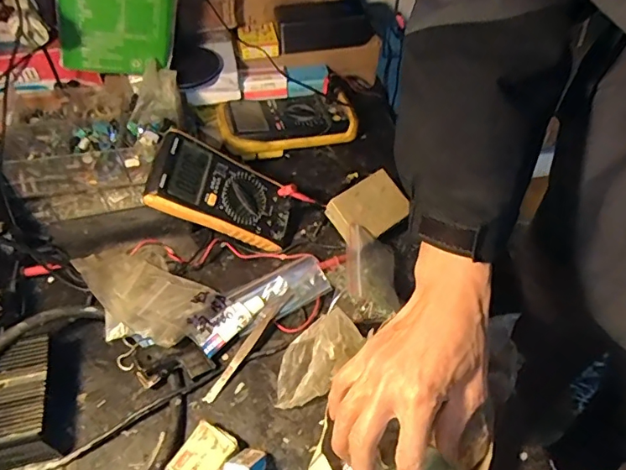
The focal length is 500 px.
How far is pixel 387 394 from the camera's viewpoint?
36.8 centimetres

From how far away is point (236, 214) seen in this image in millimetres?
563

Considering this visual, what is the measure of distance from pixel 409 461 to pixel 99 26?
0.55 meters

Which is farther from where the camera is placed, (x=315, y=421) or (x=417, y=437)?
(x=315, y=421)

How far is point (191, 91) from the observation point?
26.77 inches

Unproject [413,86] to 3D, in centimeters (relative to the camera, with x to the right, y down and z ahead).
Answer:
(7.9, -11.8, 39.6)

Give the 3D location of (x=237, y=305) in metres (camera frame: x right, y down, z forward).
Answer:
(-0.082, 0.075, 0.539)

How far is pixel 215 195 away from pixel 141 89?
0.18 metres

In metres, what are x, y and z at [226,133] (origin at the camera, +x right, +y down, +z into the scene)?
(-0.117, -0.137, 0.675)

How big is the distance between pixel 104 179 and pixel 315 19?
0.37m

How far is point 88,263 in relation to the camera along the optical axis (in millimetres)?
505

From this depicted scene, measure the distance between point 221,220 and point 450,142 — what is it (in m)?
0.28

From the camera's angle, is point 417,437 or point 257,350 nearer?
point 417,437

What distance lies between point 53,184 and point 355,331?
0.39m

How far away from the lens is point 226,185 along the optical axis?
561 mm

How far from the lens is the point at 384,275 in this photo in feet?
1.85

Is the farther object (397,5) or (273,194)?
(397,5)

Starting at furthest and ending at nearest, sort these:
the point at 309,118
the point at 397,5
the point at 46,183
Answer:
the point at 397,5 > the point at 309,118 > the point at 46,183

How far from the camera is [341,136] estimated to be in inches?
27.72

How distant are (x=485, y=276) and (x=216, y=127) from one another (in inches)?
18.32

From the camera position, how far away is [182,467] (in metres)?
0.43

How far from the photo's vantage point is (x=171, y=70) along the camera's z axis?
631mm

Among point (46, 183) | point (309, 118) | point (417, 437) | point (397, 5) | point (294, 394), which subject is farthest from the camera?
point (397, 5)
